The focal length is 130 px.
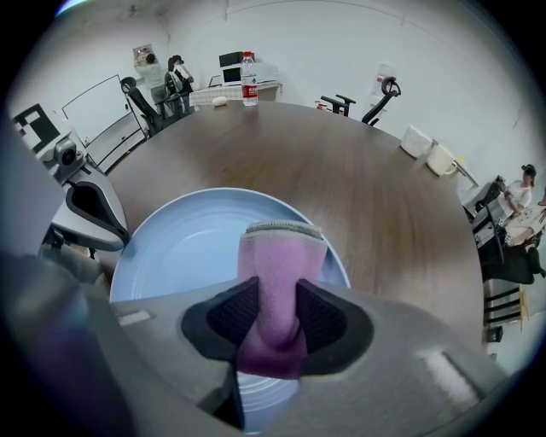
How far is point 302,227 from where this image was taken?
12.1 cm

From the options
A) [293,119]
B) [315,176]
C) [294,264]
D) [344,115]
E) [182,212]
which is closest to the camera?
[294,264]

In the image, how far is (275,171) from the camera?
0.718 ft

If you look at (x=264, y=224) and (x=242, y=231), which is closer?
(x=264, y=224)

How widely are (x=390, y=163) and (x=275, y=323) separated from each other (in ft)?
1.37

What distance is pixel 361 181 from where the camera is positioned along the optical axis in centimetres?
21.4

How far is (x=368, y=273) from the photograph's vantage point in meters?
0.13

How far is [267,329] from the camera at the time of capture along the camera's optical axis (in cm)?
9.4

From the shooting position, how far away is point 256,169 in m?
0.22

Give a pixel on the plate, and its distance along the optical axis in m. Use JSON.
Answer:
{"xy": [184, 248], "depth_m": 0.136}

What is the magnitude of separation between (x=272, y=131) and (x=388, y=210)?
31.9 centimetres

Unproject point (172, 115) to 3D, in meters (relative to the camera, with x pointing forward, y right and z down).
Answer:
(1.153, -1.321, -1.293)

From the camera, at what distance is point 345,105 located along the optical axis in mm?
834

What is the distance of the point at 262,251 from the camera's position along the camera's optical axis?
11.4 cm

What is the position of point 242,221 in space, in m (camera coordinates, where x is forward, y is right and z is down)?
(0.153, -0.039, 0.007)

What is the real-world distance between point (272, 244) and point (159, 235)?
0.15 m

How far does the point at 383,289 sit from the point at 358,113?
2.54 metres

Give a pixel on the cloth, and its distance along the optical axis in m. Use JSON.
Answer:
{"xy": [275, 265], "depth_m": 0.108}

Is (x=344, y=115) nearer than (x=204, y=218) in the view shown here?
No
